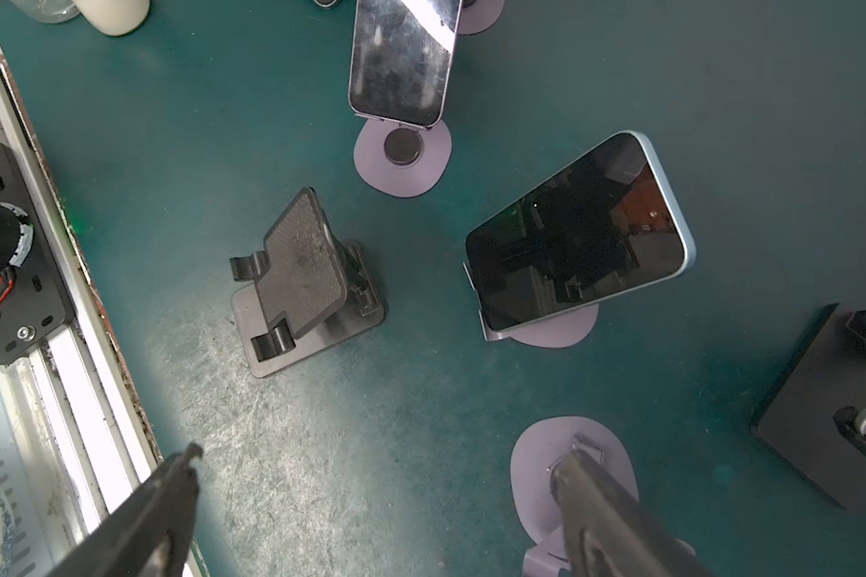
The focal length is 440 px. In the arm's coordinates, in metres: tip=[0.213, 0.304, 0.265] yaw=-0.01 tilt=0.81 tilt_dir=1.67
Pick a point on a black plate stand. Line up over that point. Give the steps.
Black plate stand: at (812, 412)
Where the gripper would land: (412, 415)
Offset right in the image ≈ 0.269 m
Offset up in the image ≈ 0.002 m
Image right, in the arm's axes = (cos(yaw), sin(yaw)) = (cos(-0.01), sin(-0.01)) = (1.000, -0.010)
Image up, in the arm's axes = (-sin(yaw), cos(yaw)) = (0.010, 1.000)
Move = offset right * image right + offset up * image up = 0.269 * (1.000, -0.010) + 0.002 * (0.010, 1.000) = (0.269, -0.001) m
New position = tip + move = (0.213, 0.304) + (0.269, -0.001) = (0.482, 0.303) m
Length of the move = sqrt(0.269^2 + (-0.001)^2) = 0.269 m
Lined up before the move (within 0.02 m)? 0.269 >= 0.02, so no
